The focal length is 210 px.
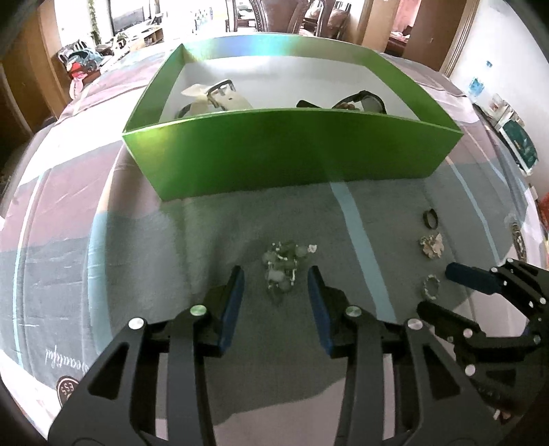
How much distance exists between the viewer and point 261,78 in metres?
0.251

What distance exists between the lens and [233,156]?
0.127m

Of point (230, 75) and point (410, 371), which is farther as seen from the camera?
point (230, 75)

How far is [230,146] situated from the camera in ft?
0.390

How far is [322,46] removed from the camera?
0.715 ft

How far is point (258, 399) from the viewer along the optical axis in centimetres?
9.3

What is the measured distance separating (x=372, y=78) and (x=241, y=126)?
0.879 ft

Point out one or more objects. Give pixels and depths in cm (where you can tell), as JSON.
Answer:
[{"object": "green box", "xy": [292, 144], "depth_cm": 12.6}, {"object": "pale green beaded bracelet", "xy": [285, 266]}, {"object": "black watch", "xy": [362, 98], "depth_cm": 21.5}, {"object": "white watch", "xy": [223, 94], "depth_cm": 13.1}]

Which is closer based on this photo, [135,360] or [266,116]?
[135,360]

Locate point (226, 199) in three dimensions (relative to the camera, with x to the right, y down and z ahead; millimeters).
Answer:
(-37, -14, 158)

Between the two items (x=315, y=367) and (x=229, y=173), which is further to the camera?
(x=229, y=173)

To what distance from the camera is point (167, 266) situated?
129 millimetres

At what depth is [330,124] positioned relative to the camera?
4.51 inches

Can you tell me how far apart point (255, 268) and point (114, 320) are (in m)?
0.111

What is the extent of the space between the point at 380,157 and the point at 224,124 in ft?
0.400

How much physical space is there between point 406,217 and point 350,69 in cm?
24.4

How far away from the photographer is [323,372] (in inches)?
4.10

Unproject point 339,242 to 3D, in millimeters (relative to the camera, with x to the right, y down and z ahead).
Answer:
(47, 18, 148)
